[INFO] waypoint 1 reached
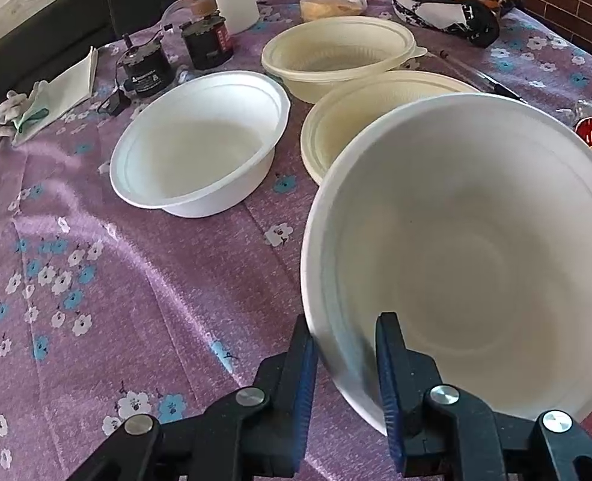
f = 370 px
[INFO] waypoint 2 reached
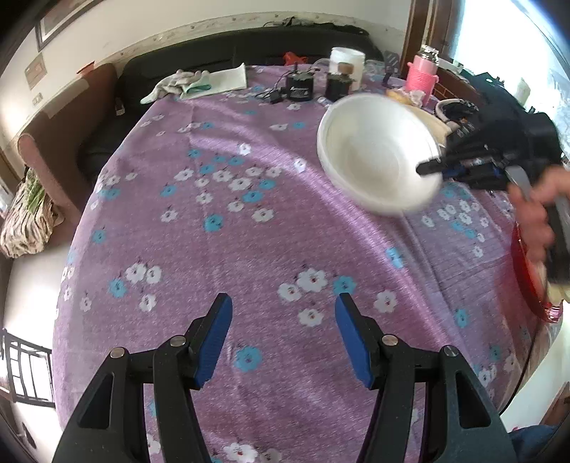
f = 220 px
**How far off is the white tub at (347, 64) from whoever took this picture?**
33.7 cm

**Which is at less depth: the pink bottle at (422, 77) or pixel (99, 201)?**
Pixel (99, 201)

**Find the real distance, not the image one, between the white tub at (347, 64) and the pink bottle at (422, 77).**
23.6 cm

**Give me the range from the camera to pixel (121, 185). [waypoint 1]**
25.6 cm

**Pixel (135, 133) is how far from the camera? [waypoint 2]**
33.9 cm

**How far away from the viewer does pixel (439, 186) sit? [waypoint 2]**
19.7 cm

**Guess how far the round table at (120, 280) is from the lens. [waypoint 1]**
27.2 cm

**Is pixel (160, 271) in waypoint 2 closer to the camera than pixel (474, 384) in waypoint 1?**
No

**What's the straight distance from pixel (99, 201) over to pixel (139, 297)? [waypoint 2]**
18.8 cm

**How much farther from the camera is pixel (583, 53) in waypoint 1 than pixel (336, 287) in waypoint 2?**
10.0 cm

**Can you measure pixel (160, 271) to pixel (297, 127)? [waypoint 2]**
29.5 cm

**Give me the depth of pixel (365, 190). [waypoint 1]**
12.9 cm

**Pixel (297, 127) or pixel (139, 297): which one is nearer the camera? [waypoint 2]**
Pixel (139, 297)

